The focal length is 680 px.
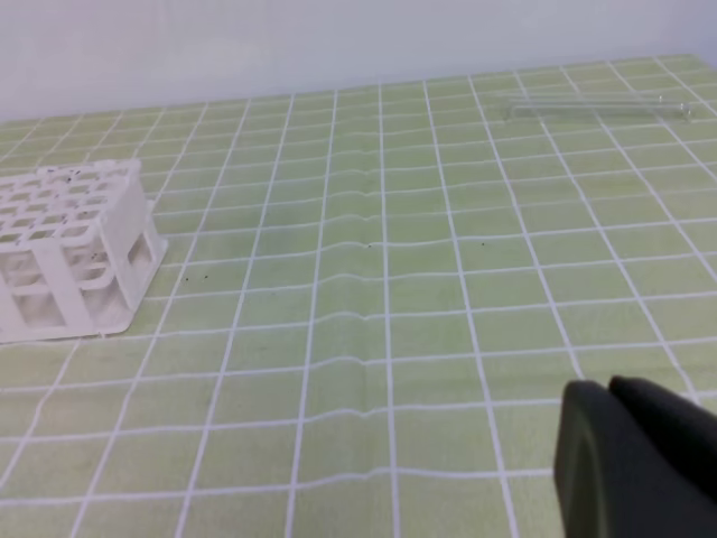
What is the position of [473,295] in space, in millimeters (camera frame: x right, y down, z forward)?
(75, 4, 401)

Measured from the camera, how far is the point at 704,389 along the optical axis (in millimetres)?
321

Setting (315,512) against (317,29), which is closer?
(315,512)

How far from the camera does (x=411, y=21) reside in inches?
28.03

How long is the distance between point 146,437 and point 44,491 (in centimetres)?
5.0

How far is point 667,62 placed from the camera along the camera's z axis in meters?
0.692

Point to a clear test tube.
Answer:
(594, 109)

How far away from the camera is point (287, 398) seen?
1.144ft

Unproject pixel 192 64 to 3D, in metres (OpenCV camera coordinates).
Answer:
(-0.167, -0.243, 0.744)

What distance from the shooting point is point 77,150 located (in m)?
0.673

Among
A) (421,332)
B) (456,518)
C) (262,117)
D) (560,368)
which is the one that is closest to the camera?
(456,518)

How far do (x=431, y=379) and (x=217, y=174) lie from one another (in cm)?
32.0

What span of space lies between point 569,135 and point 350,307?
0.284 m

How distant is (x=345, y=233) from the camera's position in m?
0.478

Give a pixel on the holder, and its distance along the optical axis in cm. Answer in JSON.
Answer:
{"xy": [67, 247], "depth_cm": 38.1}

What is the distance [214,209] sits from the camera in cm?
53.2

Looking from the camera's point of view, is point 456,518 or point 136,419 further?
point 136,419

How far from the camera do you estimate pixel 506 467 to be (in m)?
0.296
